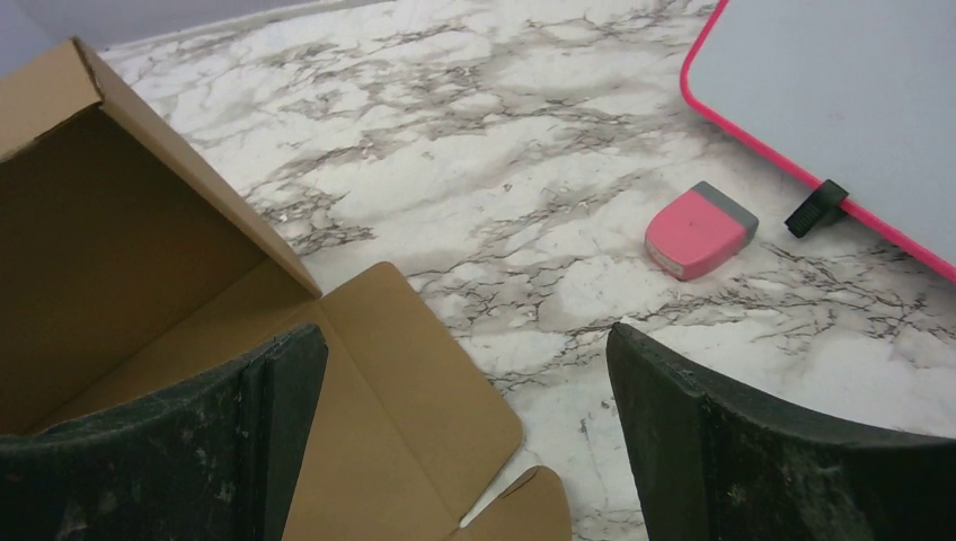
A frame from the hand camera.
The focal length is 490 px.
Input: Work out the vector from the gripper's fingertips to the pink eraser, giving x, y, z in cm along the camera axes x right, y down, z forward.
Output: 13.1, -4.5, 12.8
